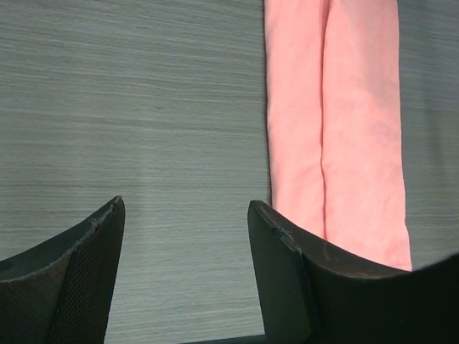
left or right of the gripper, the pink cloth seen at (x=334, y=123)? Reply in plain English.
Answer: For alignment with the pink cloth seen at (x=334, y=123), the direction of travel is right.
